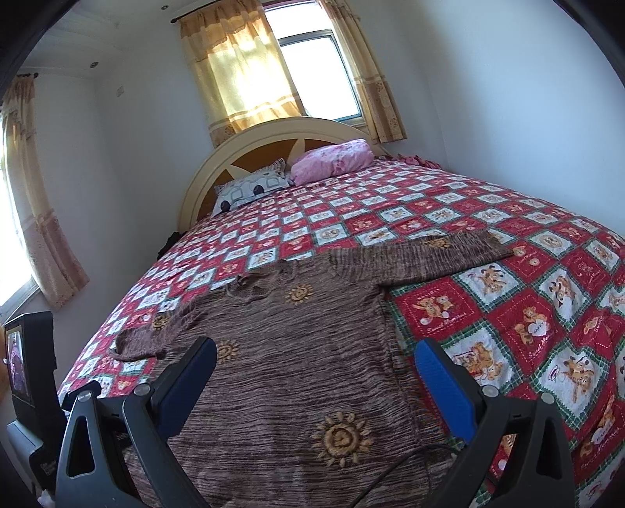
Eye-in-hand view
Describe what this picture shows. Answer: A brown knit top with sun-like flower designs is spread out on a bed with a red patchwork-style cover, with gripper jaws in the foreground and curtained windows behind.
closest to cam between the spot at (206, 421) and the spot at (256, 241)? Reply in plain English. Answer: Of the spot at (206, 421) and the spot at (256, 241), the lower depth value goes to the spot at (206, 421).
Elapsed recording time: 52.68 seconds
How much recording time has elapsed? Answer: 52.68 seconds
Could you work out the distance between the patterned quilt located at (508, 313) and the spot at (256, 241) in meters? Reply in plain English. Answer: The actual distance between the patterned quilt located at (508, 313) and the spot at (256, 241) is close to 0.721 meters.
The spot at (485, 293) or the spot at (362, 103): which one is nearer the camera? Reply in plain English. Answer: In the comparison between the spot at (485, 293) and the spot at (362, 103), the closer to the camera is the spot at (485, 293).
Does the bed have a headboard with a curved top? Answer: Yes, the headboard has a curved top.
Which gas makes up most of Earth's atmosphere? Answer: Nitrogen
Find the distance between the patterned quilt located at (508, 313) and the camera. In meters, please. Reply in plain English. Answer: By my estimate, the patterned quilt located at (508, 313) is 0.216 meters from the camera.
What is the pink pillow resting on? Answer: The bed
